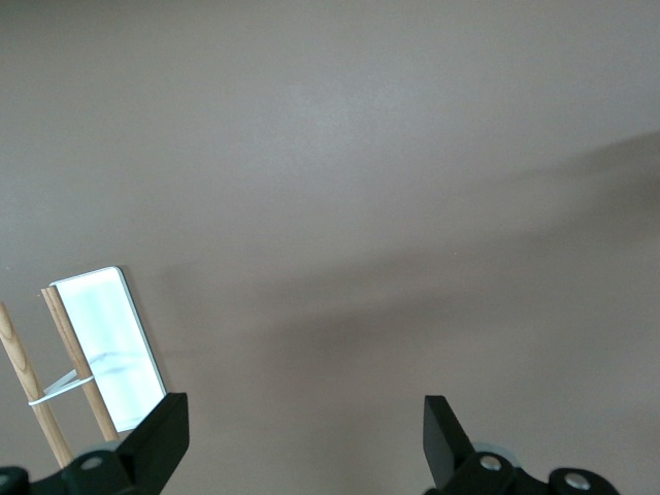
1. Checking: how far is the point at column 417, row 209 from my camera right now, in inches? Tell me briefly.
20.4 inches.
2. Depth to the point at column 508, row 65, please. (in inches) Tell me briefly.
Depth: 19.0 inches.
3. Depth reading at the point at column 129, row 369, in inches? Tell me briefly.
Somewhere near 22.8 inches.
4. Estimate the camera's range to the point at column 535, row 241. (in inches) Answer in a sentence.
Its depth is about 20.5 inches.
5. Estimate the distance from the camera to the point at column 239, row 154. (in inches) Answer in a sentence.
Its depth is about 20.3 inches.
